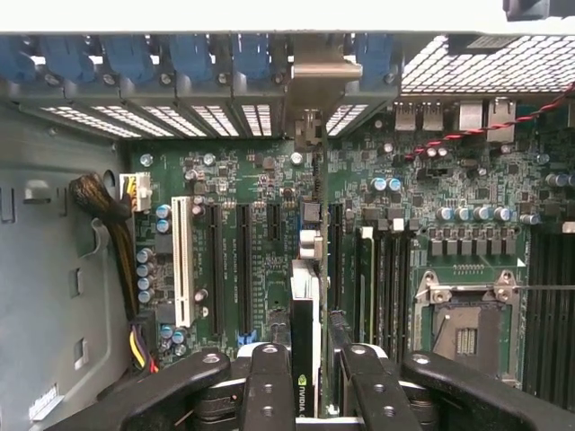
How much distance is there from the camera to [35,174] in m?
0.15

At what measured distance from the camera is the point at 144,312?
24.0 cm

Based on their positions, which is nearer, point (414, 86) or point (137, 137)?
point (414, 86)

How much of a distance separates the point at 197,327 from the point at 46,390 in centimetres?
9.9

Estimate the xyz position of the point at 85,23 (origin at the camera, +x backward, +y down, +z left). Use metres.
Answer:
(-0.086, -0.048, 0.049)

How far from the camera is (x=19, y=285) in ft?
0.47

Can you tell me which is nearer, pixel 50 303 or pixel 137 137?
pixel 50 303

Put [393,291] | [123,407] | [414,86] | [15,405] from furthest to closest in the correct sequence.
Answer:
[393,291] → [414,86] → [15,405] → [123,407]

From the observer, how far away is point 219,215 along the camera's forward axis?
0.765ft

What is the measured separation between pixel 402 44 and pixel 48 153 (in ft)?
0.52

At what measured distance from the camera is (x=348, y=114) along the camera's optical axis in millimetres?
163

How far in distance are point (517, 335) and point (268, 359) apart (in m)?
0.23

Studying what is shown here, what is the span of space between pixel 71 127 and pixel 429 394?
0.20 metres

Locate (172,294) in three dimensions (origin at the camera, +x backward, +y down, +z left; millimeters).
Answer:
(-244, 51, 79)

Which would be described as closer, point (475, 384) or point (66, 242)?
point (475, 384)

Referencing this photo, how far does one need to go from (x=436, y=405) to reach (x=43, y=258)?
0.547 ft

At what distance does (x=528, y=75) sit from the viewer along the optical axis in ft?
0.57

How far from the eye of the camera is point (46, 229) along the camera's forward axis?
6.31 inches

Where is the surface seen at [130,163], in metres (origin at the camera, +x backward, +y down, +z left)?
(-0.236, -0.038, 0.104)

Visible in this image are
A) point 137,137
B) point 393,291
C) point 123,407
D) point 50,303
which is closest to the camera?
point 123,407

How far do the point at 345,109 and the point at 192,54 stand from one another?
0.07 meters

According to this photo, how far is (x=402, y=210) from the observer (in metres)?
0.24

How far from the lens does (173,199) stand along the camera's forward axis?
8.84 inches
